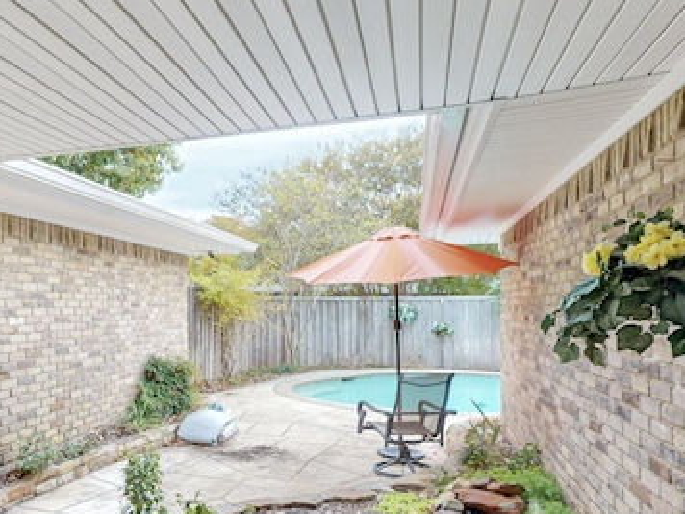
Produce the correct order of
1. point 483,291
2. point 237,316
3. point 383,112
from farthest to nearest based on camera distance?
point 483,291 > point 237,316 > point 383,112

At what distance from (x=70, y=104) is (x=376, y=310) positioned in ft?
37.3

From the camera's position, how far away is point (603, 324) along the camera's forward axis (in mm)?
2005

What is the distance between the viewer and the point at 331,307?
43.6ft

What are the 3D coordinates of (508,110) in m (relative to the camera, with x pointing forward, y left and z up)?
(2.84, -0.79, 0.70)

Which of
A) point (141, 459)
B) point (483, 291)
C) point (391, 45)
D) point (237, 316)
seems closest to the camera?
point (391, 45)

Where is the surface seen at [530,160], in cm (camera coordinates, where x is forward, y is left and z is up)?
(380, -119, 61)

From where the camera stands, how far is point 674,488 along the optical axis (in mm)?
2420

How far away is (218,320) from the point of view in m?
10.5

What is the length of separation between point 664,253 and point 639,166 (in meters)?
1.15

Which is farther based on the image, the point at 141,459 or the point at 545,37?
the point at 141,459

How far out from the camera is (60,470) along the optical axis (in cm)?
471

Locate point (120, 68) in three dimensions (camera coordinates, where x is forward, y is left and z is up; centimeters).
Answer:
(206, 86, 73)

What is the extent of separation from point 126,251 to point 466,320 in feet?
29.3

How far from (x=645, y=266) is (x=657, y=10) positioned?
2.64 ft

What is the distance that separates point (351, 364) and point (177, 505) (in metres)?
9.36

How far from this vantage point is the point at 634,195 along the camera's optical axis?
9.61ft

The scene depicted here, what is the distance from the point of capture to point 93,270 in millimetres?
6199

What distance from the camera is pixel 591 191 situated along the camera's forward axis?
3579 millimetres

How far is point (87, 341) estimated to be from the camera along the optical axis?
19.5ft

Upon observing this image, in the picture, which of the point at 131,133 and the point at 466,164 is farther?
the point at 466,164

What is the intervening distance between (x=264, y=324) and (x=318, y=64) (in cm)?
1063
